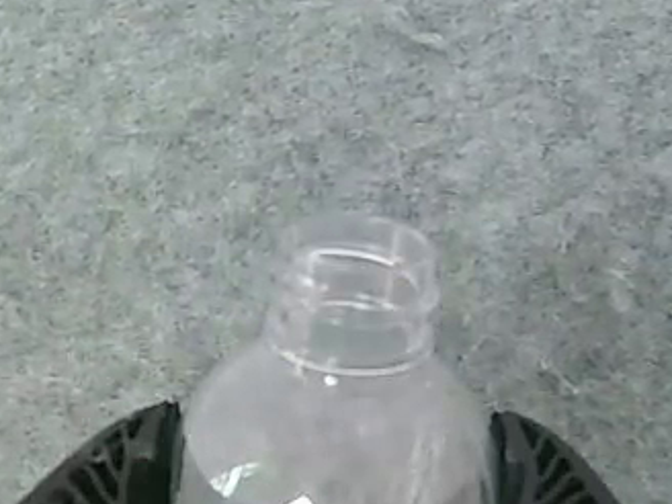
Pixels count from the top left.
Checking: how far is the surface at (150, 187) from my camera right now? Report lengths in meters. 0.284
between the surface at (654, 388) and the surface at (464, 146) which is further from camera surface at (464, 146)
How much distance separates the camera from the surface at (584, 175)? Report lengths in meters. 0.251
